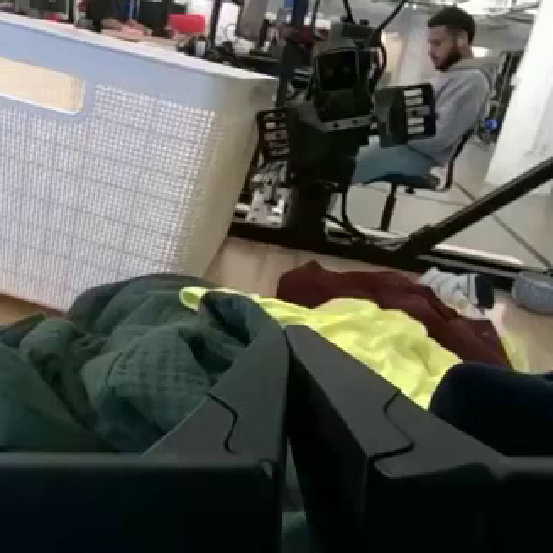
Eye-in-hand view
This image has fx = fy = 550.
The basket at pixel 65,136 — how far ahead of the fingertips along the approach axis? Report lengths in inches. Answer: Approx. 12.3 in.
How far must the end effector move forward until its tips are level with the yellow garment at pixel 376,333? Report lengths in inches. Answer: Close to 8.1 in.
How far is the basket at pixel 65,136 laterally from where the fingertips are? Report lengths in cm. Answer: 13.8 cm left, roughly.
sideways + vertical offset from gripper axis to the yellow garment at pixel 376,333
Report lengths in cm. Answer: The sideways and vertical offset from the gripper's axis to the yellow garment at pixel 376,333 is 7.6 cm right and 10.7 cm down.
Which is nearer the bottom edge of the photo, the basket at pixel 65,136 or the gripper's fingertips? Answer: The gripper's fingertips are nearer the bottom of the photo than the basket at pixel 65,136.
